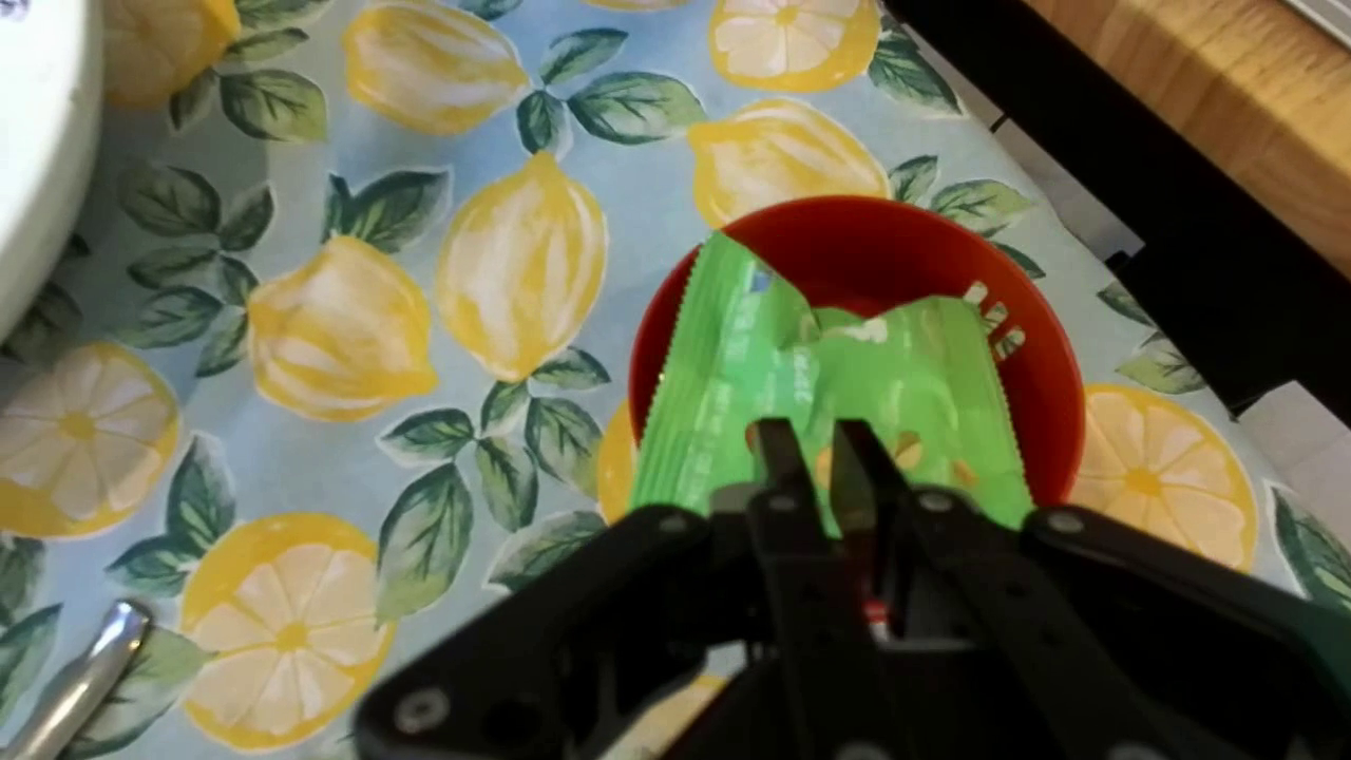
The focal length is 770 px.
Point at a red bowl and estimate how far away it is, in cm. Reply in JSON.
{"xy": [916, 257], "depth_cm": 24.0}
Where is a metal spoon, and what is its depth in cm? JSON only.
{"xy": [77, 689], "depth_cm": 25.8}
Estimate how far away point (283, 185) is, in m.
0.323
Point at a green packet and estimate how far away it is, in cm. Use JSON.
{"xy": [766, 357], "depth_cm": 19.5}
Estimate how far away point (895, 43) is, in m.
0.332
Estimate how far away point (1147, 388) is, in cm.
27.7
